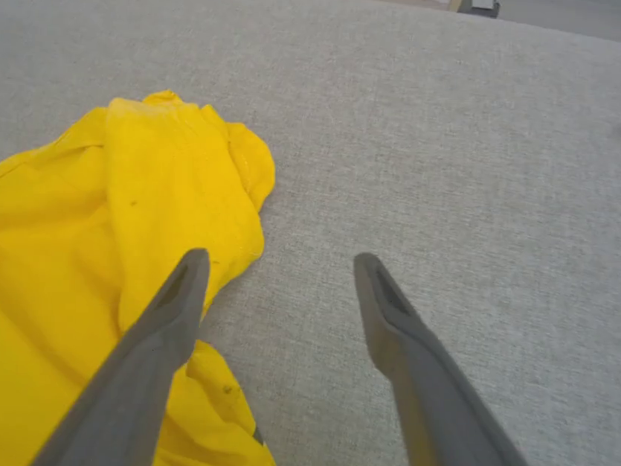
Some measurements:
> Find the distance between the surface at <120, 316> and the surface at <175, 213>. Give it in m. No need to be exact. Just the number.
0.05
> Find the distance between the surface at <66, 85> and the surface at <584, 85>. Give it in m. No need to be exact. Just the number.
0.34
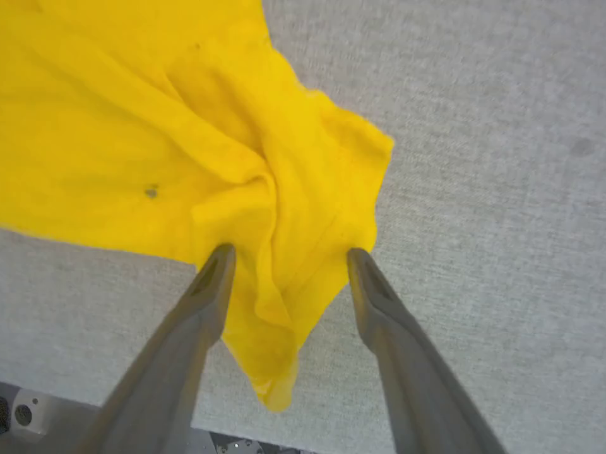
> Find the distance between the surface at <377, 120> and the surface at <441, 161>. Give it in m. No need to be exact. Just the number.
0.03
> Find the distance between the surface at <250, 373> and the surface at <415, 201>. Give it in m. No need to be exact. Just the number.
0.09
